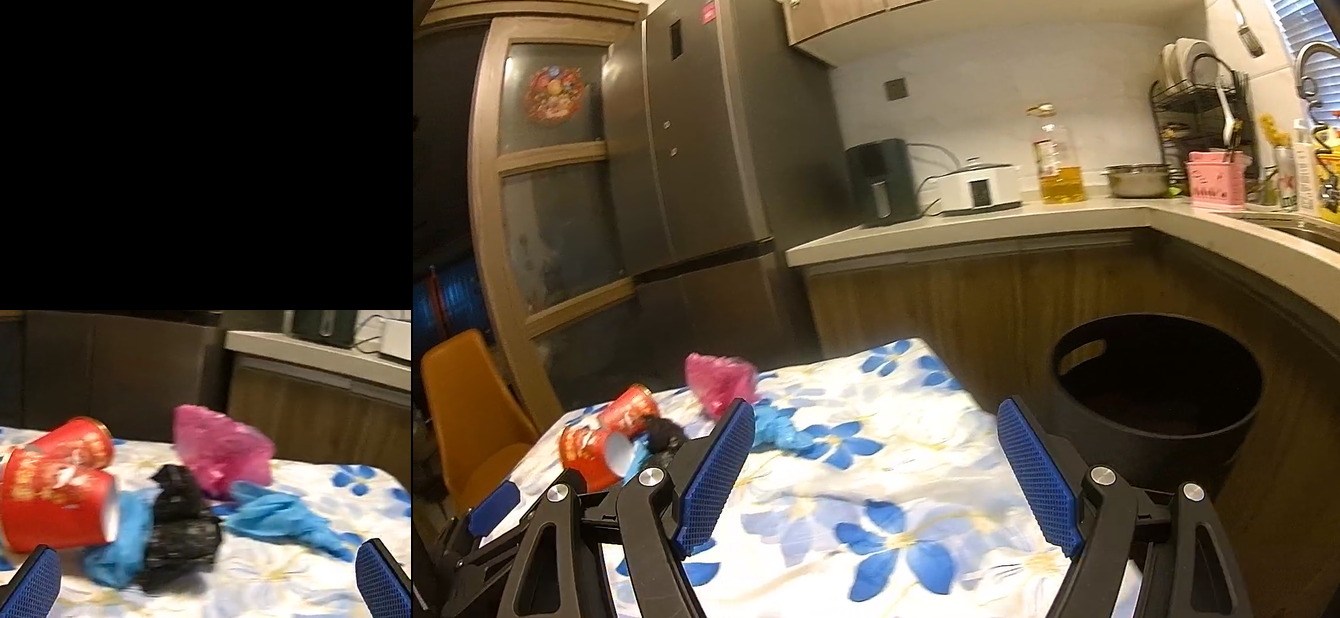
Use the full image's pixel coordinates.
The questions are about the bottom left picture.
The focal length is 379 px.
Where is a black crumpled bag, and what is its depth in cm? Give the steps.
Pixel: (180, 527)
Endpoints: (152, 526), (222, 537)
Size in pixels = √((222 - 152)² + (537 - 526)²) = 71 px
Real size ≈ 5.3 cm
Depth = focal length × real size / size in pixels = 379 × 5.3 / 71 = 28.3 cm
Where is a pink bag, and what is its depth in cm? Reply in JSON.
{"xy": [220, 447], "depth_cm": 39.8}
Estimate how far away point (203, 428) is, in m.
0.398
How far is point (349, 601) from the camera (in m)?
0.268
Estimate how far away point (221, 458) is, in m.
0.401
